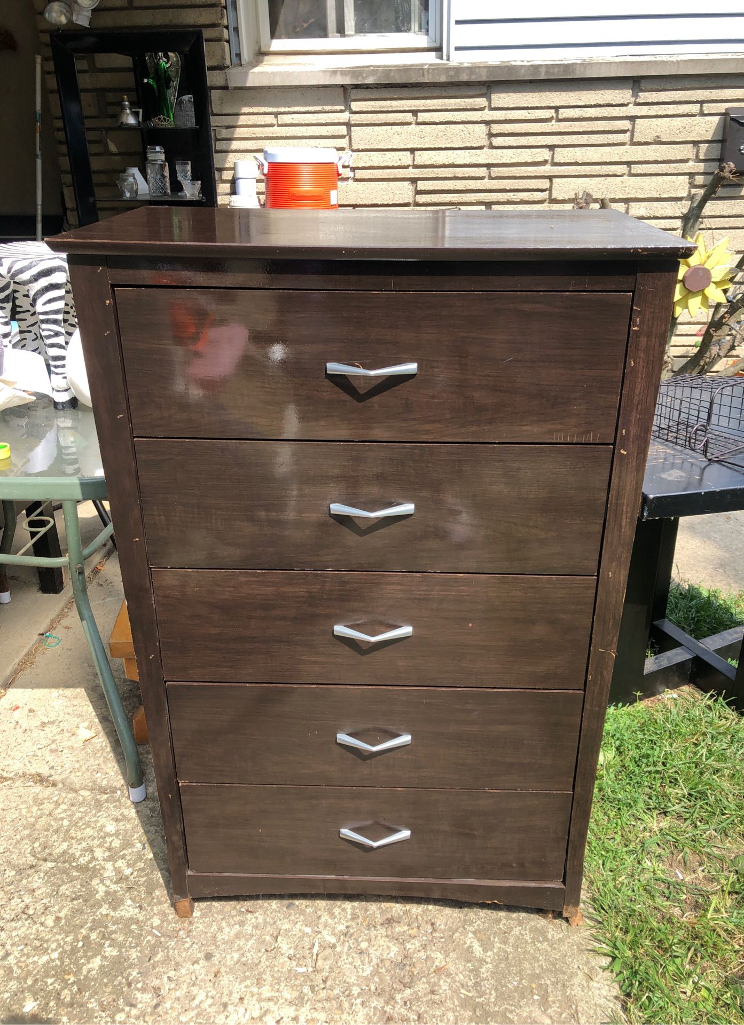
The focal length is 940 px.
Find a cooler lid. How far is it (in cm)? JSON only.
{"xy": [300, 155], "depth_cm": 295.2}
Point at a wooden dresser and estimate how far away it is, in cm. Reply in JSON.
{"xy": [373, 530], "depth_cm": 193.7}
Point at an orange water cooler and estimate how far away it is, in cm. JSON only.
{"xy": [302, 178], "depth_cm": 295.4}
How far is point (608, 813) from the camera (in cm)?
258.1
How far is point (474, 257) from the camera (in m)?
1.72
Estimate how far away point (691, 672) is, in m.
3.11
